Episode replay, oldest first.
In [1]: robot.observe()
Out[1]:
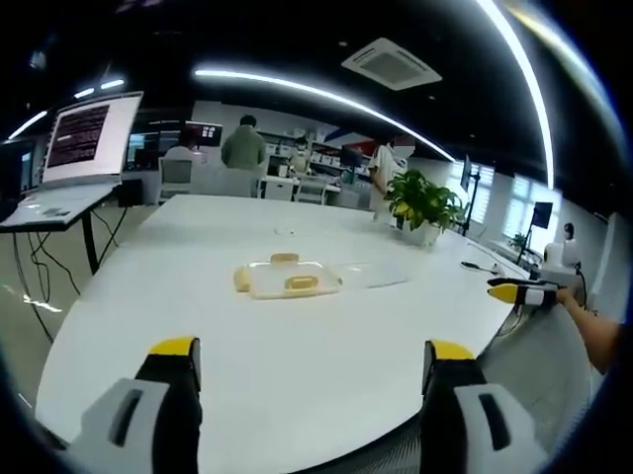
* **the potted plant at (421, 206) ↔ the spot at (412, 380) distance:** 0.757 metres
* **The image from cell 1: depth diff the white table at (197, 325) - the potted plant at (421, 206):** -0.561 metres
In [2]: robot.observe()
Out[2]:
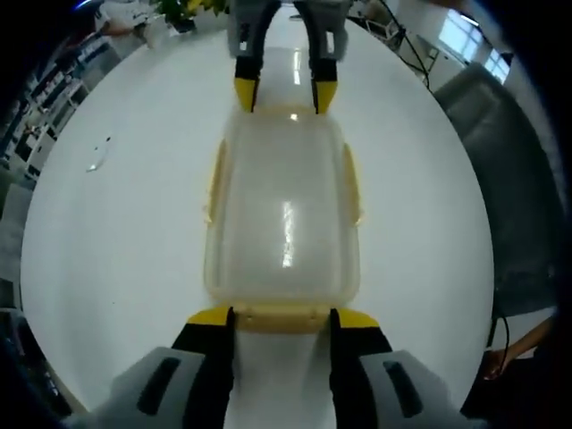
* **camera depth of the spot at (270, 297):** 0.121 metres
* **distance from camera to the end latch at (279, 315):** 0.109 metres
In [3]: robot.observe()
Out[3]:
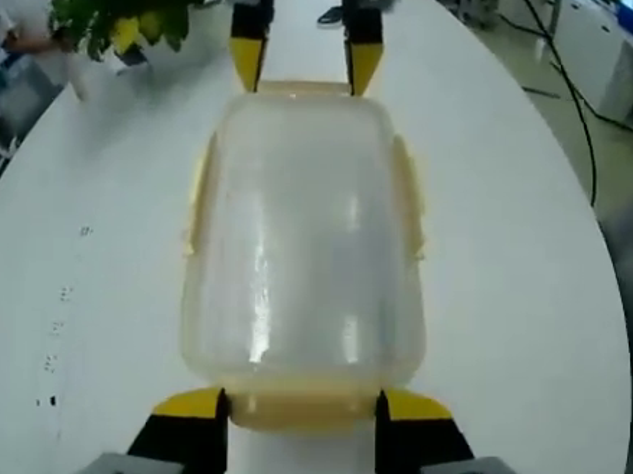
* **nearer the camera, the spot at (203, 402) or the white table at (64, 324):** the spot at (203, 402)
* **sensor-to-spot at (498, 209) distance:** 0.250 metres
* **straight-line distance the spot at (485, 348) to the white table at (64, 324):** 0.410 metres
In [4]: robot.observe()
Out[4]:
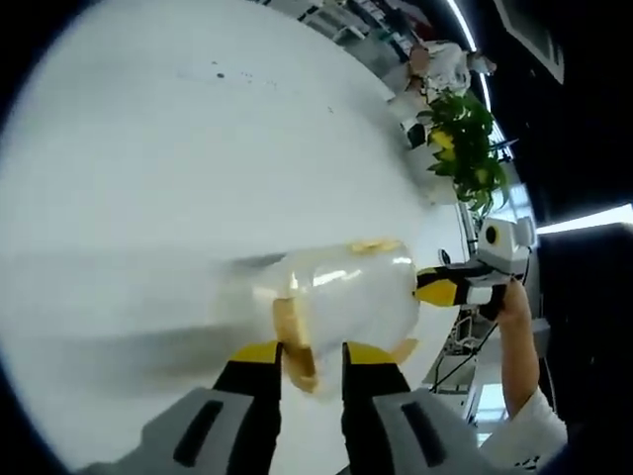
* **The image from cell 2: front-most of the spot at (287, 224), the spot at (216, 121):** the spot at (287, 224)
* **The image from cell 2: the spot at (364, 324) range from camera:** 0.080 metres
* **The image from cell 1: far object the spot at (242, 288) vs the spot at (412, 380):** the spot at (242, 288)
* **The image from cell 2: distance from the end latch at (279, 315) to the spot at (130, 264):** 0.144 metres
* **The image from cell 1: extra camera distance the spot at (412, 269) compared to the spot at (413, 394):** 0.393 metres
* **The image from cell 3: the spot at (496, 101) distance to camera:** 0.333 metres
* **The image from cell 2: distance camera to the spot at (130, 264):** 0.131 metres
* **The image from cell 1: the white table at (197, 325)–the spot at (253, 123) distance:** 2.755 metres
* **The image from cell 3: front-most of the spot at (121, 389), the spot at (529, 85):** the spot at (121, 389)
